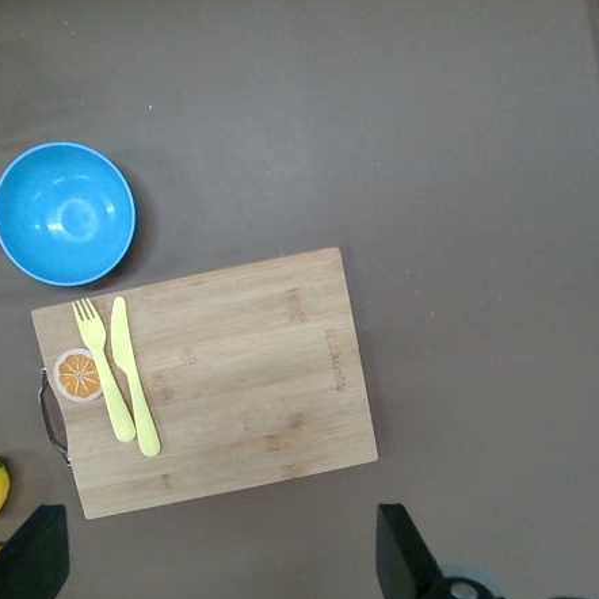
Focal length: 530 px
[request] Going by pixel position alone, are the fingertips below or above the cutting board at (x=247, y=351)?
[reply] below
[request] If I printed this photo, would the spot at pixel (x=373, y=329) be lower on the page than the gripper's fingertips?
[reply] no
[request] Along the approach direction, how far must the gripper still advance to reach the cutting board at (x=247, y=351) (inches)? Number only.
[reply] 15.5
